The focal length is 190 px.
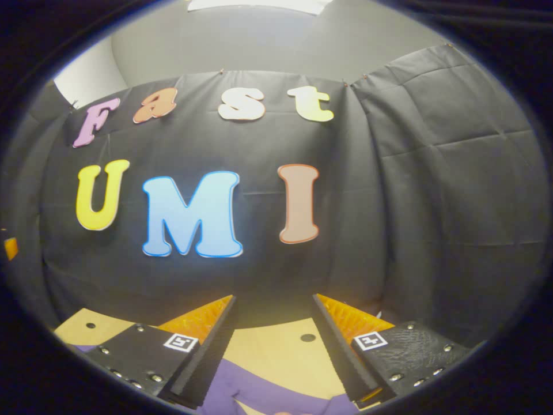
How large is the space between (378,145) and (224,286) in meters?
0.955

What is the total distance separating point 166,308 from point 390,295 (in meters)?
0.879

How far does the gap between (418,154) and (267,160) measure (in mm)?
607

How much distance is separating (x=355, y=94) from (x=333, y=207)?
2.908 feet

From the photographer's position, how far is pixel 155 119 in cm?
55.7

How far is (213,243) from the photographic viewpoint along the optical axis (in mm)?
561

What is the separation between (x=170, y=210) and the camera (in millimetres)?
531

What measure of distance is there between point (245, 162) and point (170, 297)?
609 mm

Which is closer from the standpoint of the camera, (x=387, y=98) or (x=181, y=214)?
(x=181, y=214)

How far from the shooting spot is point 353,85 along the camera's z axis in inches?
35.87

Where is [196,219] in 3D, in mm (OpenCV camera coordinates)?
(-257, 44, 552)

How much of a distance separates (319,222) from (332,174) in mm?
240

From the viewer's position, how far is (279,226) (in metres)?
0.649

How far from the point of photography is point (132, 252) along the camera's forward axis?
0.483 m

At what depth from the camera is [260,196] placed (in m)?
0.633

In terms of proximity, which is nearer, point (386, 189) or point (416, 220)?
point (416, 220)

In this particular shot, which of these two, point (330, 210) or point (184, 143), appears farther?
point (330, 210)

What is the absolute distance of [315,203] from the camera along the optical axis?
2.329 ft

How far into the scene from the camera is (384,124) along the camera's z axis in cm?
71.8

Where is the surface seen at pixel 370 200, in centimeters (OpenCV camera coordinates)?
(39.8, -3.4, 71.2)

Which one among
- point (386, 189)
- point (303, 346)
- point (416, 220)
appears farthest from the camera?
point (386, 189)

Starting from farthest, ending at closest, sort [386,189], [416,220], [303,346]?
[386,189], [416,220], [303,346]

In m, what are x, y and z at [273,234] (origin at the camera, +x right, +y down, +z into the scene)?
(-0.011, 0.108, 0.639)
